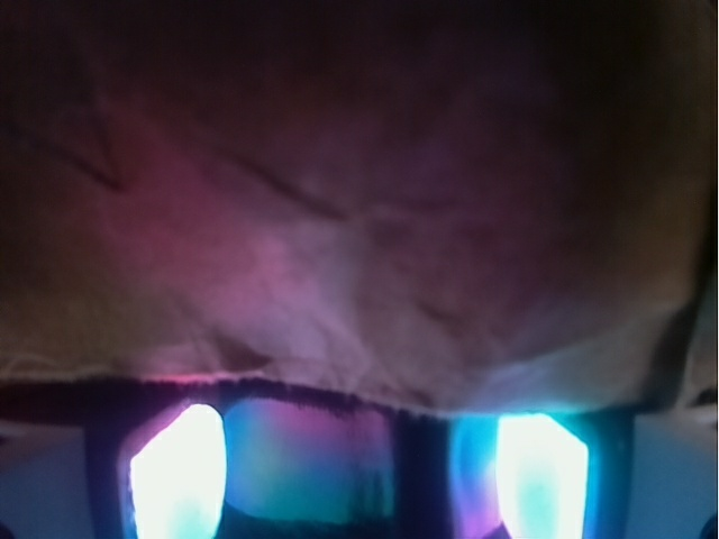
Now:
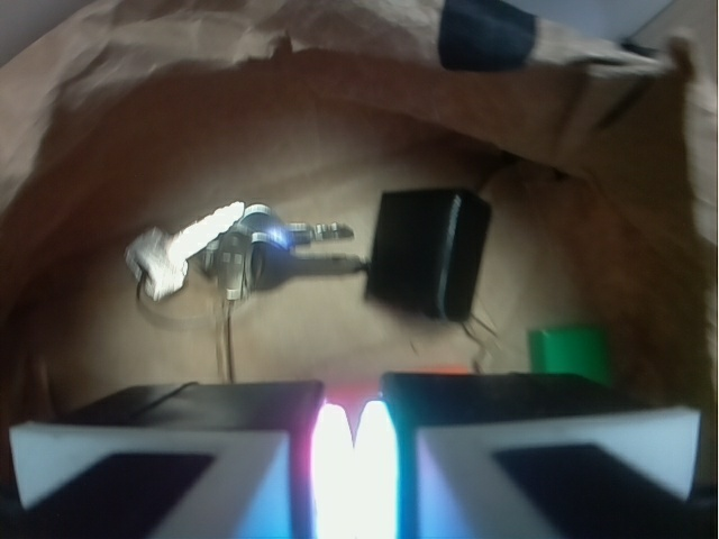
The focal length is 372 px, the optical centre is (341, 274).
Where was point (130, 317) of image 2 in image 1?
out of view
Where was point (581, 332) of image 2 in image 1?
out of view
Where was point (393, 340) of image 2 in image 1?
out of view
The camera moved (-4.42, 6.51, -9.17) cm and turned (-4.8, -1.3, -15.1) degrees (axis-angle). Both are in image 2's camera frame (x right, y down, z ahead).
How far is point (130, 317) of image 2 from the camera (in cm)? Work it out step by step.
In image 1: out of view, so can't triangulate
Estimated depth ≈ 15.6 cm
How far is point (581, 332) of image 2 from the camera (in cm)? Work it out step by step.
In image 1: out of view, so can't triangulate
Estimated depth ≈ 15.4 cm
